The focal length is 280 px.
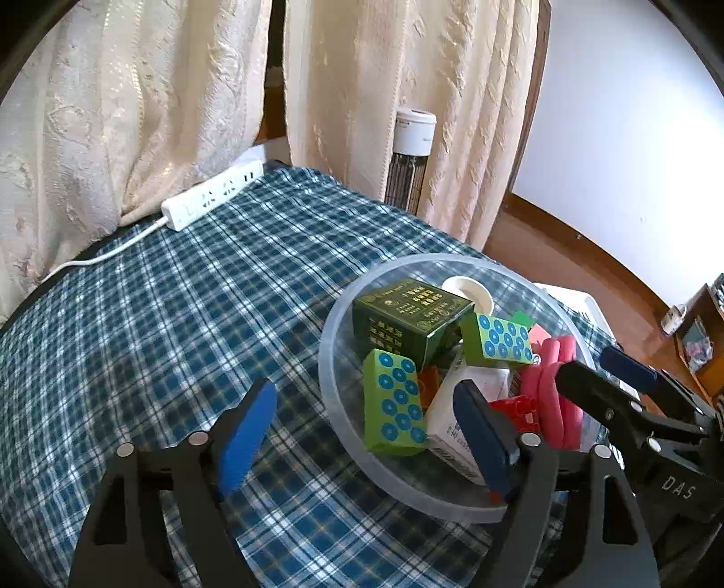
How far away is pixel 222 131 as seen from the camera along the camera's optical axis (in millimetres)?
276

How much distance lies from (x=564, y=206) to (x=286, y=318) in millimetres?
2521

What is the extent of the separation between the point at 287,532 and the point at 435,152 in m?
0.884

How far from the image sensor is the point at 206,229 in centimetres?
31.9

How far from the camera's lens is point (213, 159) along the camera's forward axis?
298 millimetres

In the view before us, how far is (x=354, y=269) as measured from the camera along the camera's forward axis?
0.277m

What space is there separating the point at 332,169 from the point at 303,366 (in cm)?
46.9

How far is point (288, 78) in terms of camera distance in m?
0.355

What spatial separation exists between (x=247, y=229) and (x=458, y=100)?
0.681m

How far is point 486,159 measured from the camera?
0.963 meters

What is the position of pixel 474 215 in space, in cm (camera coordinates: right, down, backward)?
(57.1, -47.5, -129.8)

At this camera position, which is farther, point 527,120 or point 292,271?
point 527,120

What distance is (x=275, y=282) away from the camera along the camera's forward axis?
0.839 feet

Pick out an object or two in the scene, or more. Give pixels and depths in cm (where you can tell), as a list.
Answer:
- big clear bowl (335, 407)
- dark green box (407, 317): 17.5 cm
- blue checked cloth (181, 317): 22.0 cm
- white power strip (211, 197): 34.2 cm
- small white cup (469, 292)
- cream curtains (136, 113)

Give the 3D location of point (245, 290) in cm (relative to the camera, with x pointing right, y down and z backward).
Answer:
(-11.1, -1.6, -24.6)

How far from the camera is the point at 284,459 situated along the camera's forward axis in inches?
5.99

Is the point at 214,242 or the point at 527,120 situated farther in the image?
the point at 527,120

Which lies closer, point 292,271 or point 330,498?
point 330,498
